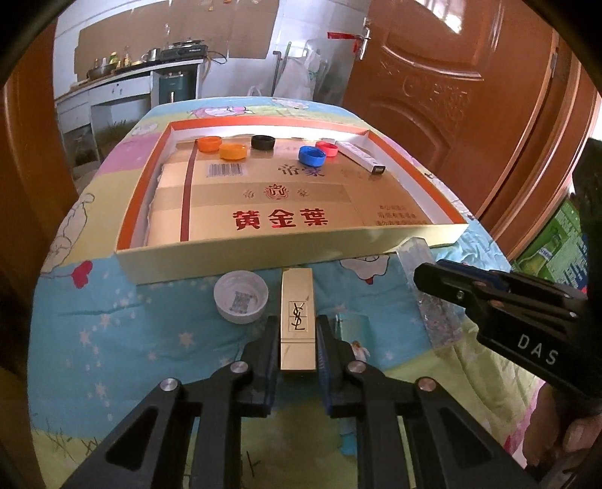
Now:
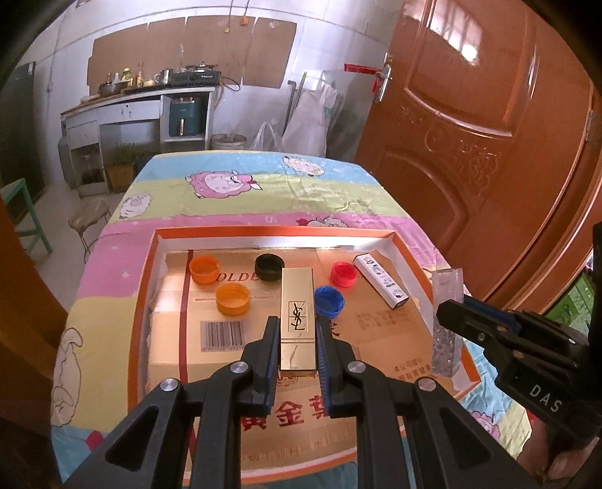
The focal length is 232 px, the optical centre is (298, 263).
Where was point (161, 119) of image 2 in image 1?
[152, 94]
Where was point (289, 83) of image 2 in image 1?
[274, 53]
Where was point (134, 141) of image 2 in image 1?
[125, 119]
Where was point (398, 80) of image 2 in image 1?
[376, 39]
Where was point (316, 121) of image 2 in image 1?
[301, 83]
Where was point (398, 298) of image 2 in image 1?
[375, 164]
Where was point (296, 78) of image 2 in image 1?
[281, 48]
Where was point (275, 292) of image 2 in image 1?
[268, 154]
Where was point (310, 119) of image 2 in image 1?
[296, 82]
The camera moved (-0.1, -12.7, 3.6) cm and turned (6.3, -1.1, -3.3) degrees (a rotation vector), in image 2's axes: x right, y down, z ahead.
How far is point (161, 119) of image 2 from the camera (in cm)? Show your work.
Same point in image 1: (152, 94)
Lens distortion: too large to triangulate
Estimated depth ≈ 108.0 cm
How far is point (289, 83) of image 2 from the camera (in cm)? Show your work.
Same point in image 1: (274, 53)
Lens distortion: too large to triangulate
Estimated depth ≈ 148.8 cm
